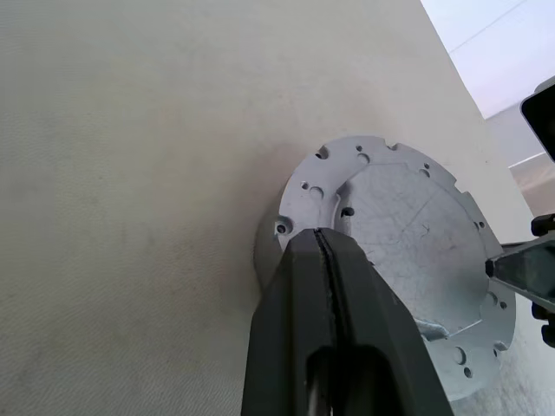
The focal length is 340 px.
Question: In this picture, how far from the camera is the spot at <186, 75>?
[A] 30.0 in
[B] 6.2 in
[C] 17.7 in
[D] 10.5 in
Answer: B

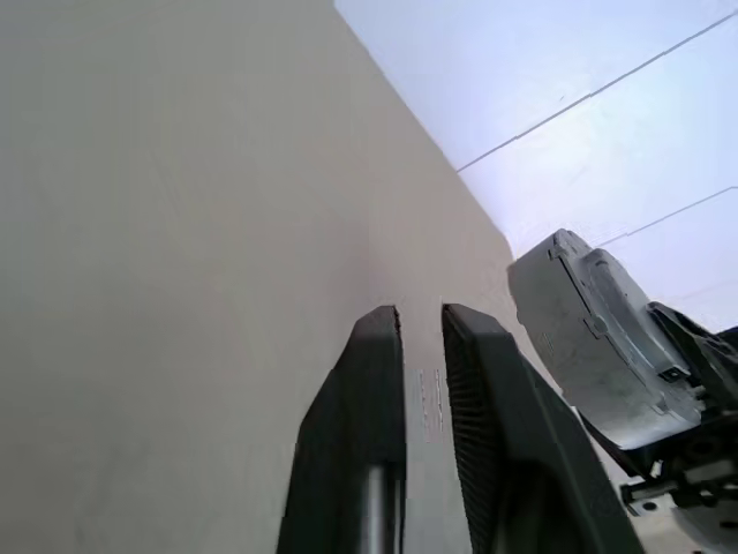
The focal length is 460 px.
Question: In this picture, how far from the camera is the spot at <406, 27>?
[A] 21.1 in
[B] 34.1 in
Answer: A

